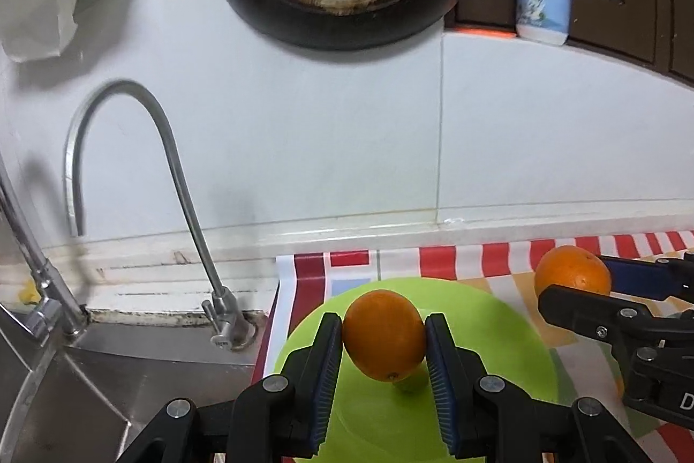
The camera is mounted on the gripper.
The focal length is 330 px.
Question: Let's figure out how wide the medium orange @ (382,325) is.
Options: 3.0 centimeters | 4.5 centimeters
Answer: 3.0 centimeters

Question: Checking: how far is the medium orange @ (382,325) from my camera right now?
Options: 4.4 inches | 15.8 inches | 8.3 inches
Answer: 4.4 inches

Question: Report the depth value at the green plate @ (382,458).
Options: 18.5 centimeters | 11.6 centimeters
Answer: 18.5 centimeters

